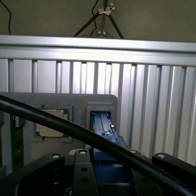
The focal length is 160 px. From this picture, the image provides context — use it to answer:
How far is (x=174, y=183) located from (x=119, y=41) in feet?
0.724

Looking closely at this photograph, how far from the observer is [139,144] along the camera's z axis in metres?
0.270

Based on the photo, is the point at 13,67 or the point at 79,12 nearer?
the point at 13,67

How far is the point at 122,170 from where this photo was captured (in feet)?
0.348

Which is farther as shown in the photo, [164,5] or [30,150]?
[164,5]

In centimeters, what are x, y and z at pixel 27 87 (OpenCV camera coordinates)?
(-11.5, -1.6, 25.5)

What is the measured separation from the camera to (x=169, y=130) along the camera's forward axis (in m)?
0.269

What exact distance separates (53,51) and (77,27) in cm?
95.2

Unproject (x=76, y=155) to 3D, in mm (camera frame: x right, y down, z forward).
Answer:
(-14, 38, 107)

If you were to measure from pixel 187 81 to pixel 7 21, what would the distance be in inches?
48.46

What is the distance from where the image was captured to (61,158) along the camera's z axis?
0.331 feet

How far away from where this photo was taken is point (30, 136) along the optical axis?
25.7cm

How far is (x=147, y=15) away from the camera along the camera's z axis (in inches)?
45.02

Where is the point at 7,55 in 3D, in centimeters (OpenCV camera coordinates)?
(-14.6, -6.8, 25.1)

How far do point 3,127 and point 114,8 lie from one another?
67.6 cm

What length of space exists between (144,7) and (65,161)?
1289 mm

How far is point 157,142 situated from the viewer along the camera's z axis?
0.270m

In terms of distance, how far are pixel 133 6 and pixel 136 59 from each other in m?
1.071

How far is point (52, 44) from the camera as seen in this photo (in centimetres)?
25.1

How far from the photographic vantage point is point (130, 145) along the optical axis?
0.884 ft

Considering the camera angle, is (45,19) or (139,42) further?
(45,19)
